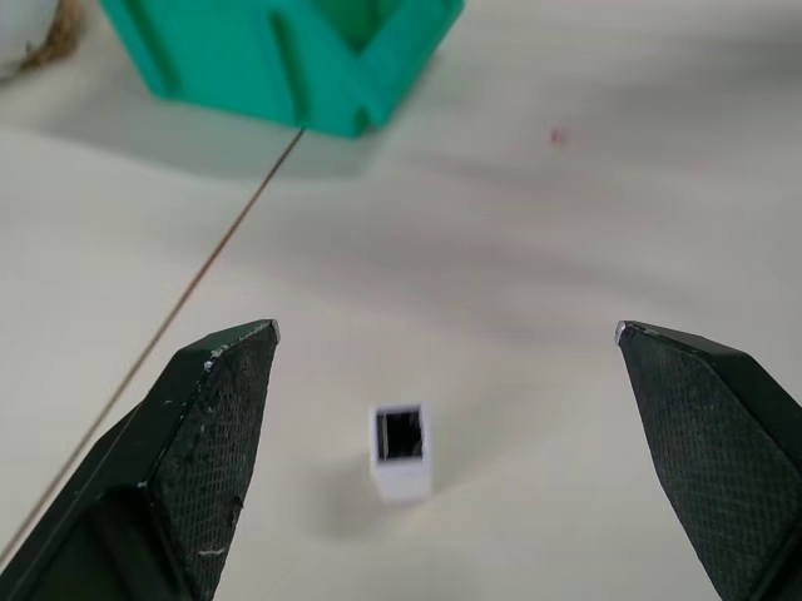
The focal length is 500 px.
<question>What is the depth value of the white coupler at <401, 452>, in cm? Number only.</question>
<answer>14.2</answer>
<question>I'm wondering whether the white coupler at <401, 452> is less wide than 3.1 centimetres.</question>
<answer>yes</answer>
